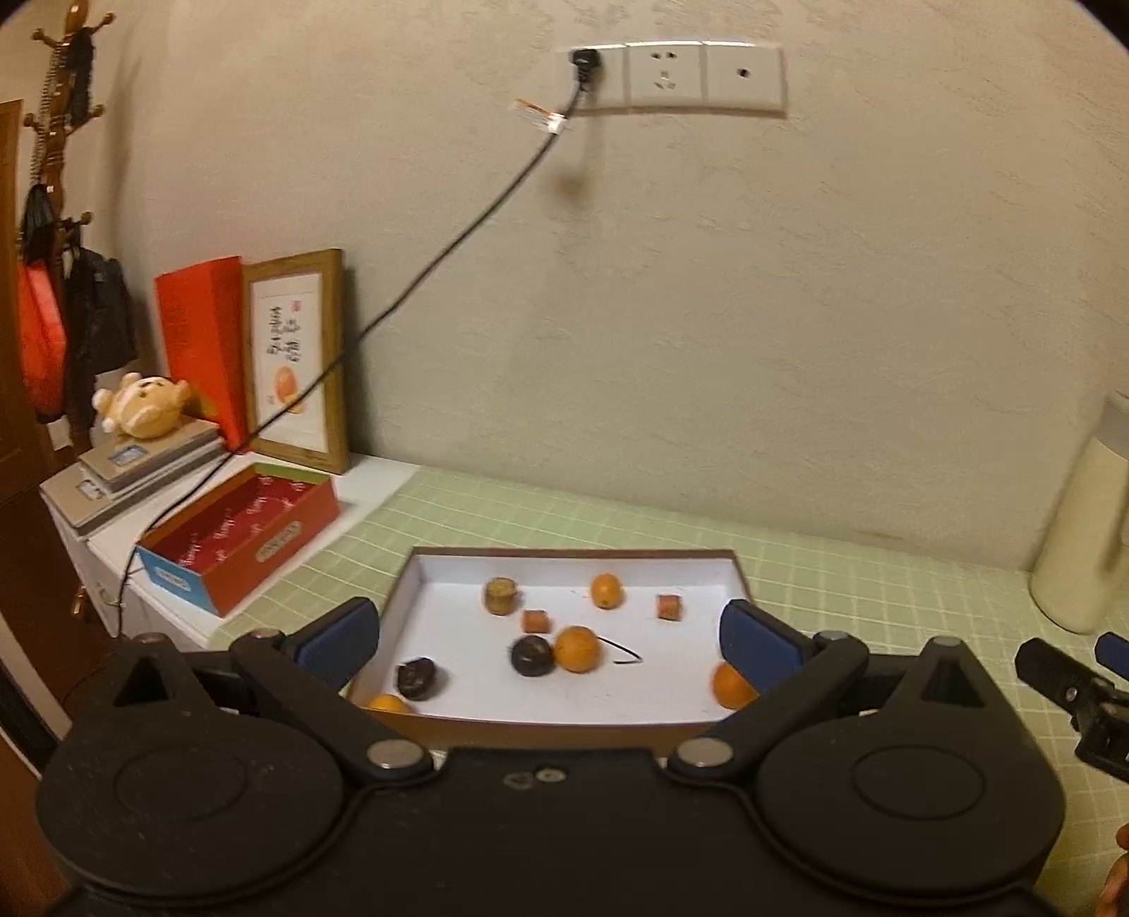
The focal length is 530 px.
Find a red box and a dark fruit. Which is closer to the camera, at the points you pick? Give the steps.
Red box: pixel (202, 298), depth ≈ 73.6 cm
Dark fruit: pixel (530, 654), depth ≈ 41.6 cm
Comparison: 41.6 < 73.6
Answer: dark fruit
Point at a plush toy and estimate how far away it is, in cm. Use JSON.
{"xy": [142, 409], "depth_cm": 73.3}
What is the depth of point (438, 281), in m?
0.666
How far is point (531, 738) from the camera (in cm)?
33.2
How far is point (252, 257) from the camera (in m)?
0.780
